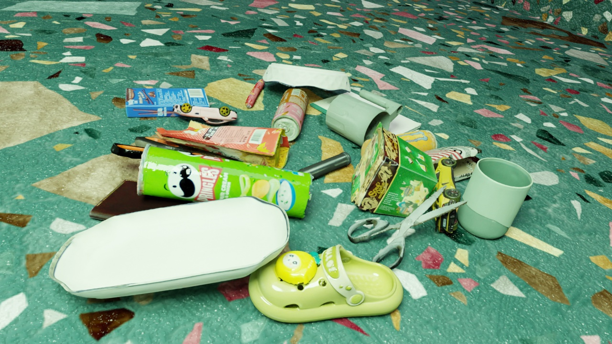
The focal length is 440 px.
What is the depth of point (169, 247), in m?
0.50
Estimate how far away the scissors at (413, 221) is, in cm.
62.1
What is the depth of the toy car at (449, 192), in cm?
70.4
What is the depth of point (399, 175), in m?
0.65
